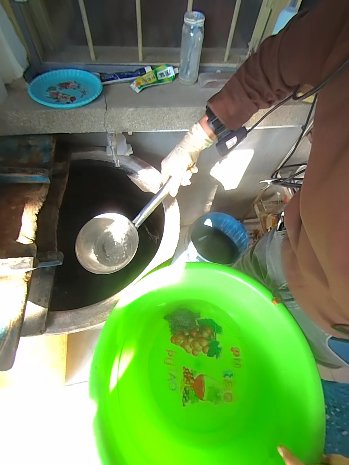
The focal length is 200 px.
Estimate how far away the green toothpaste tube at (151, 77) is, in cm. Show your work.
Opposite edges: (130, 86), (178, 70)
Actual size: about 17.4 cm
Apparent size = sqrt((178 - 130)^2 + (86 - 70)^2) = 51 px
Depth = focal length * actual size / apparent size = 200 * 17.4 / 51 = 68.2 cm
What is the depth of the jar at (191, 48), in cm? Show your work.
Opposite edges: (194, 11), (188, 85)
Actual size: about 23.9 cm
Apparent size = sqrt((194 - 188)^2 + (85 - 11)^2) = 74 px
Depth = focal length * actual size / apparent size = 200 * 23.9 / 74 = 64.6 cm
